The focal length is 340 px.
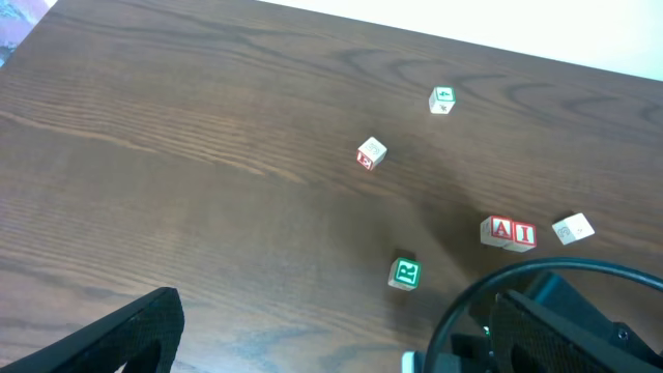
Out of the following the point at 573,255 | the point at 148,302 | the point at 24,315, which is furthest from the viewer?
the point at 573,255

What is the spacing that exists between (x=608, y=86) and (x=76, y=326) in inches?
34.63

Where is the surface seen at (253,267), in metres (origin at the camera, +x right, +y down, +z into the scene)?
(-0.101, 0.102, 0.422)

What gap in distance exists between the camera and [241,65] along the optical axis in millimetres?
557

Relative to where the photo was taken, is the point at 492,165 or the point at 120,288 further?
the point at 492,165

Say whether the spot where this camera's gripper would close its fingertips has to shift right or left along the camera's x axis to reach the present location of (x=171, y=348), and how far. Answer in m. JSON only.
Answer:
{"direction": "left", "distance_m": 0.043}

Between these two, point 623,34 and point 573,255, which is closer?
point 573,255

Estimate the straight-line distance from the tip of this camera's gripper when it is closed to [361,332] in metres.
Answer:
0.336

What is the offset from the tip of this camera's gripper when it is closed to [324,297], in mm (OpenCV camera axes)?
(-10, 103, 318)

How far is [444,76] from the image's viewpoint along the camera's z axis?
22.69 inches

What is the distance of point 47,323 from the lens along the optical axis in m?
0.381

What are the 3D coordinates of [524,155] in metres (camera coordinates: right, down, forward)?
(0.296, -0.048, 0.519)

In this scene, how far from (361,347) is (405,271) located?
102 mm

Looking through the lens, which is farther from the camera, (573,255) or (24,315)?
(573,255)

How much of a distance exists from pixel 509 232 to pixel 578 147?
8.98 inches

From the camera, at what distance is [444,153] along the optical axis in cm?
51.1

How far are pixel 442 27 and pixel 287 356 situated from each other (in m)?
0.592

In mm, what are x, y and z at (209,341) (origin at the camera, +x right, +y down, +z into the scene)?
(-143, 178, 385)

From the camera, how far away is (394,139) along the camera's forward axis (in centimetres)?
51.6

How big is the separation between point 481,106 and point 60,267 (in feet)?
2.099

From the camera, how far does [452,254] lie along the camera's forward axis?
446 millimetres

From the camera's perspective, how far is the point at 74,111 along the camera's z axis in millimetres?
500

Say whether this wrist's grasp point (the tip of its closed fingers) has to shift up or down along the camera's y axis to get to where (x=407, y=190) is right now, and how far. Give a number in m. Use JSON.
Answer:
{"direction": "up", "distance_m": 0.029}

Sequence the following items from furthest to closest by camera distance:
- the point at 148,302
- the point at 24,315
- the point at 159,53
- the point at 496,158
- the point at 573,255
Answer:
the point at 159,53, the point at 496,158, the point at 573,255, the point at 24,315, the point at 148,302

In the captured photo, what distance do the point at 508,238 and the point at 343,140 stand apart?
262 millimetres

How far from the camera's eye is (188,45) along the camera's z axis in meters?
0.569

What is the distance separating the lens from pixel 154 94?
522 millimetres
